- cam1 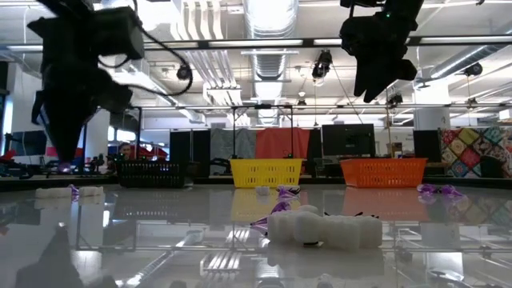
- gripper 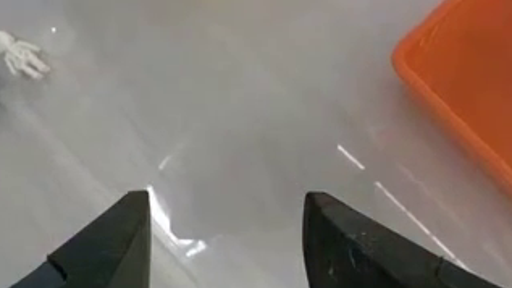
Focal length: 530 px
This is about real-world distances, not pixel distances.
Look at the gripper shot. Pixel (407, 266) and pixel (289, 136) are 194 mm apart.
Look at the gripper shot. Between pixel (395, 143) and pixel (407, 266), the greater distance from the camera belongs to pixel (395, 143).
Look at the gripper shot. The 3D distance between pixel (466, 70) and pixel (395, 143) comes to 48 mm.
